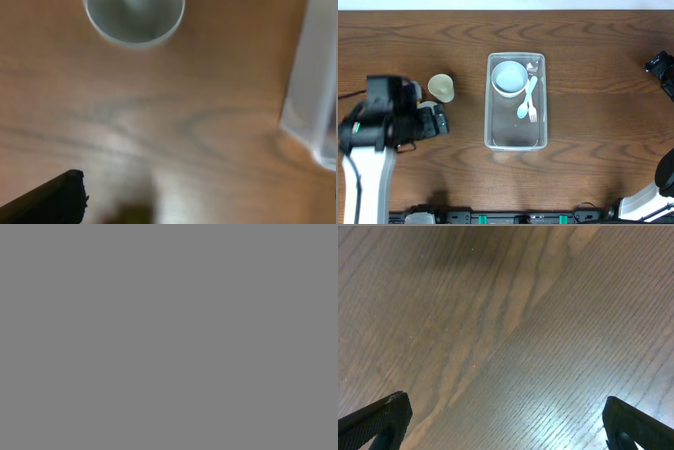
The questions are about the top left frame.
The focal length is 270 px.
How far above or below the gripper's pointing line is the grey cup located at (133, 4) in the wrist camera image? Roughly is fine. 0.03m up
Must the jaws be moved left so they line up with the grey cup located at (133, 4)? yes
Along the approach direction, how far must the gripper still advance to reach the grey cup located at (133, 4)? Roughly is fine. 0.22m
